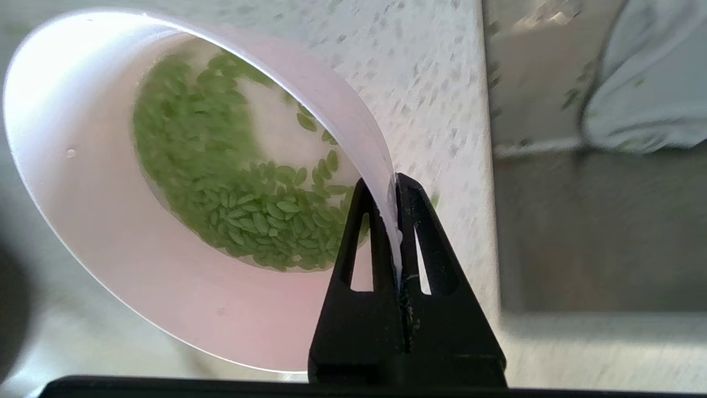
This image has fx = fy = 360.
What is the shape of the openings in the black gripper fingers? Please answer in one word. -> Triangular
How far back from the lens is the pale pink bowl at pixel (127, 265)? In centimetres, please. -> 16.2 cm.
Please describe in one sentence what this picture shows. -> A black gripper holds the rim of a pale pink container with small green grain-like pieces in liquid, above a speckled countertop beside a sink in which a white cloth is partly visible.
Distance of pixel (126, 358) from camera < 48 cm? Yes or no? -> Yes.
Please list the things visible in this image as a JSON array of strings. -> ["pale pink container", "green grain-like pieces", "liquid", "black gripper", "speckled countertop", "metal sink", "white cloth"]
